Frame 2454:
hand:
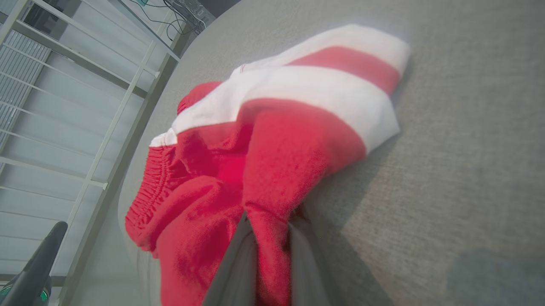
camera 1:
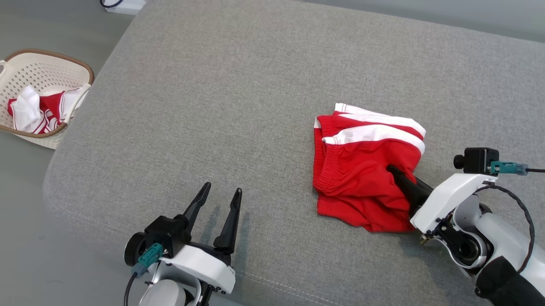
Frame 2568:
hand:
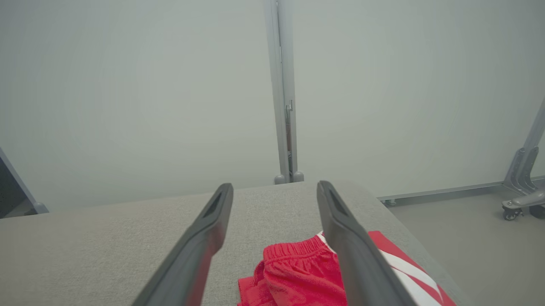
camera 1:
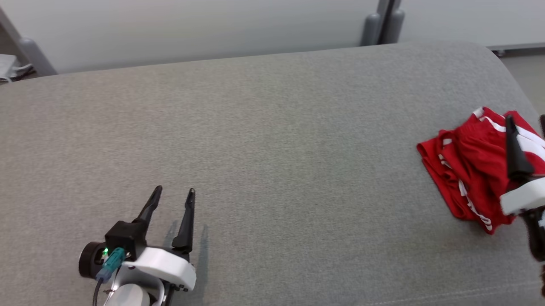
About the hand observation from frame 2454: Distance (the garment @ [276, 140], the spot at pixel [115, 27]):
1852 mm
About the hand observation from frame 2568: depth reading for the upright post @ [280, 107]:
666 mm
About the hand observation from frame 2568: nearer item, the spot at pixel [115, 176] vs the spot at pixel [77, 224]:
the spot at pixel [77, 224]
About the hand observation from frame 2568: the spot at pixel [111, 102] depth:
614 mm
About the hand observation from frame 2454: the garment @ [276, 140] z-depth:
78 mm
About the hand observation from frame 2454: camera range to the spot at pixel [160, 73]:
1506 mm
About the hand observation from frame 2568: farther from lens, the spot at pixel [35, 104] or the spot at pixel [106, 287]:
the spot at pixel [35, 104]
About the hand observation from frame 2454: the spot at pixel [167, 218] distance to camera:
109 mm
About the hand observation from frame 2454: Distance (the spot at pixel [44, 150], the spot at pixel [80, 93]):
423 mm
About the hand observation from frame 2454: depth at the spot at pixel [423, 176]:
77 mm
